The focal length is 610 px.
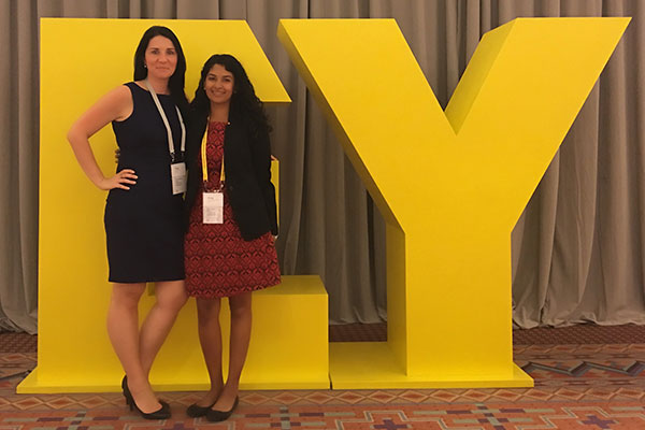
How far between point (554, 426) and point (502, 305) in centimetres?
60

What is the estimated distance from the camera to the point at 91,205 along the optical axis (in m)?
2.60

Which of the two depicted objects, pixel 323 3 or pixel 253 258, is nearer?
pixel 253 258

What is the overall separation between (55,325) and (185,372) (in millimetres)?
585

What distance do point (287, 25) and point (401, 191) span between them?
842mm

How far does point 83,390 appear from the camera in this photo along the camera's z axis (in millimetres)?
2559

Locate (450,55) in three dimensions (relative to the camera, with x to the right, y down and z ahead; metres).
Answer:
(0.75, -0.93, 3.57)

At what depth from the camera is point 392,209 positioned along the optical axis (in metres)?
2.62

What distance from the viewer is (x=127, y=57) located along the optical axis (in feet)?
8.45

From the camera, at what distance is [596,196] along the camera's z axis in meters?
3.71

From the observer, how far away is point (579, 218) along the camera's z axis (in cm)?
368

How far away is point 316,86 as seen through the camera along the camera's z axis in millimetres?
2678

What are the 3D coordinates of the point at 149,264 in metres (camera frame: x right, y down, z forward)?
(-0.63, 0.18, 2.26)

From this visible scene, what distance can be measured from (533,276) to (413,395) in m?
1.56

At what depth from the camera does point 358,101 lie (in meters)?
2.58

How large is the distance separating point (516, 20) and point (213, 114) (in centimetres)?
133

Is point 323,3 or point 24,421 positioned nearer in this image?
point 24,421

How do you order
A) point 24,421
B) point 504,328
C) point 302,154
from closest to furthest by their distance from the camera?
point 24,421
point 504,328
point 302,154

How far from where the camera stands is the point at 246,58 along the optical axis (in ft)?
8.48

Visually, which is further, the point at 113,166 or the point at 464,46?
the point at 464,46

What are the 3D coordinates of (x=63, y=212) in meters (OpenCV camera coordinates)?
(-1.09, -0.01, 2.60)

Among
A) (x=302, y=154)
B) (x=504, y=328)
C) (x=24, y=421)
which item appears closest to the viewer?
(x=24, y=421)

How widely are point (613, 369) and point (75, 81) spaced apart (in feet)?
8.94
